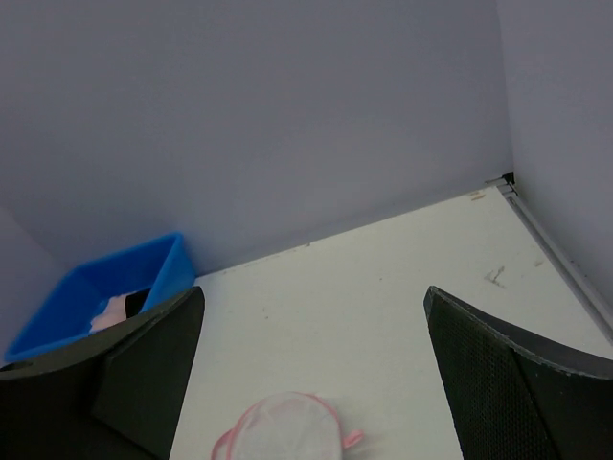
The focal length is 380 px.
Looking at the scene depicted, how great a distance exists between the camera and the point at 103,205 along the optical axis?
0.930 m

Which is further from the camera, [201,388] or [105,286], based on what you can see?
[105,286]

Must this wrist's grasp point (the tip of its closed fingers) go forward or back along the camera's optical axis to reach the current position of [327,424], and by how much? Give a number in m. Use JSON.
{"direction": "forward", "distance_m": 0.342}

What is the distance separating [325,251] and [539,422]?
0.804 metres

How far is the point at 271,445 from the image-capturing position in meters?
0.497

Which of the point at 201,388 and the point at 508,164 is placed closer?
the point at 201,388

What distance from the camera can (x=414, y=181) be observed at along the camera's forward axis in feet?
2.835

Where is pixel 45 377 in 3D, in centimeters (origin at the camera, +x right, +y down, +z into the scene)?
(-4.5, 2.4, 6.3)

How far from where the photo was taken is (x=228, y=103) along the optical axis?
767 mm

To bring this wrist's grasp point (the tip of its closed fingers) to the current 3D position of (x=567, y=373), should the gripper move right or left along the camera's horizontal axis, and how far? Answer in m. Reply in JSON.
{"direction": "right", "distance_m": 0.046}

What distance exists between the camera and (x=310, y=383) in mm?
621

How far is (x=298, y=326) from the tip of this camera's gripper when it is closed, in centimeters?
60.1

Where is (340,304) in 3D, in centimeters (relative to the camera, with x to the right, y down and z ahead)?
(5.1, 13.2, 73.1)

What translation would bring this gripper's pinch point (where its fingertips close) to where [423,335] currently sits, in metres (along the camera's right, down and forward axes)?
(0.178, 0.143, 0.457)

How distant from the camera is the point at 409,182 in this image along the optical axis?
0.865 metres

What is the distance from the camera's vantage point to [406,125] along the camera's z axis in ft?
2.574

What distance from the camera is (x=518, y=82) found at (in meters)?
0.662

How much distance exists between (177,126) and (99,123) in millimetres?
171

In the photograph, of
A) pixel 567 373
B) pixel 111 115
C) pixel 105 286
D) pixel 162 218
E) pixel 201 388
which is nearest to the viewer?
pixel 567 373

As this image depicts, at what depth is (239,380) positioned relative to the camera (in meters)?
0.681

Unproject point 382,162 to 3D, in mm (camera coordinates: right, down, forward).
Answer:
(152, -163, 838)

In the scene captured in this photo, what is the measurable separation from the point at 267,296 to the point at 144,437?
0.741m

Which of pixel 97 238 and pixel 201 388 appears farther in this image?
pixel 97 238

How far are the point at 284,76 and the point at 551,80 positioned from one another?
0.453m

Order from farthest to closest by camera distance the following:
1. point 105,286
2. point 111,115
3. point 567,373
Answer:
point 105,286 → point 111,115 → point 567,373

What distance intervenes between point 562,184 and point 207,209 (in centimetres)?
74.1

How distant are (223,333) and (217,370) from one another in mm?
91
